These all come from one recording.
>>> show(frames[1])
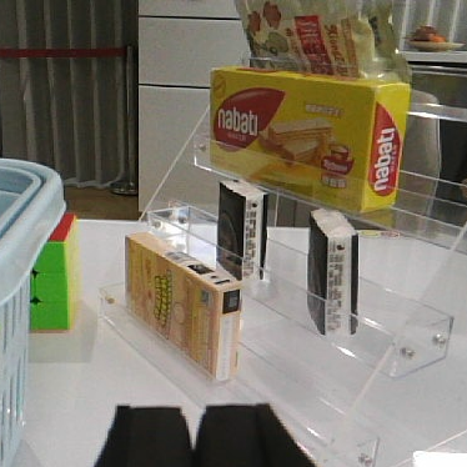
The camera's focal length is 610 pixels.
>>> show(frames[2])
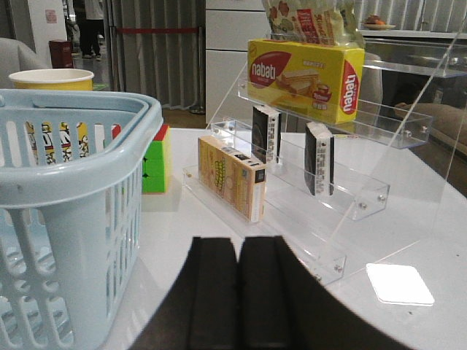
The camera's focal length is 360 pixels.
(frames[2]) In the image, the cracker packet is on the right.
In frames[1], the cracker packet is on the right.
